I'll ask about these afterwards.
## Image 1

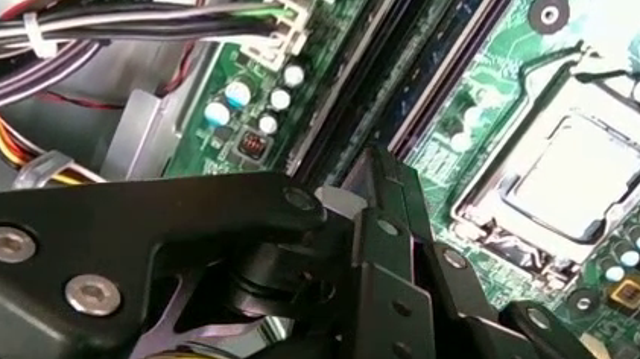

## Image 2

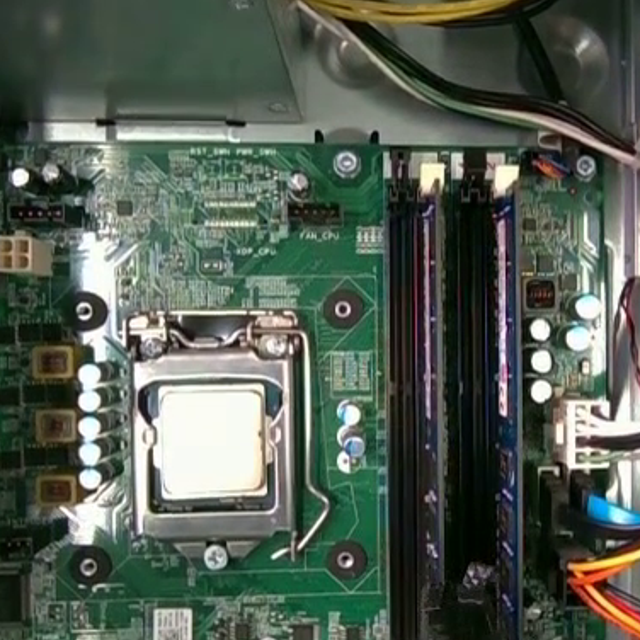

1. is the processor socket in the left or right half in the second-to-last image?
right
